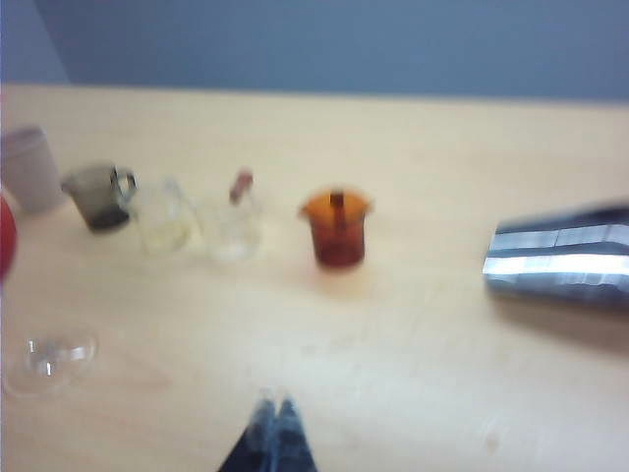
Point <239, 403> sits 0.32 m from the camera.
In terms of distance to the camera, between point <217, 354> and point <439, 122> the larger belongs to point <439, 122>.
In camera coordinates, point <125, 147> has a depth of 0.70 m.
